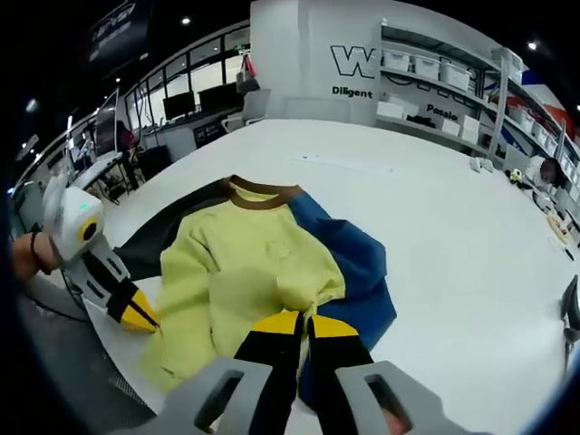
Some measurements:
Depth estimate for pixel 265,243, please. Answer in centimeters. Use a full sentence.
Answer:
The camera is separated from pixel 265,243 by 25.6 centimetres.
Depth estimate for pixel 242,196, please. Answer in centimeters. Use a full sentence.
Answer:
The camera is separated from pixel 242,196 by 33.9 centimetres.
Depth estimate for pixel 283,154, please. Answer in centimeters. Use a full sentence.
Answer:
The camera is separated from pixel 283,154 by 52.5 centimetres.
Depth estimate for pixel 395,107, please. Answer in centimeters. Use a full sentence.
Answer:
The camera is separated from pixel 395,107 by 153.1 centimetres.
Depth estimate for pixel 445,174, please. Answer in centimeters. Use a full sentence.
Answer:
The camera is separated from pixel 445,174 by 45.7 centimetres.
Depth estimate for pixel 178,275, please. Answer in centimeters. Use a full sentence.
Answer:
The camera is separated from pixel 178,275 by 20.2 centimetres.
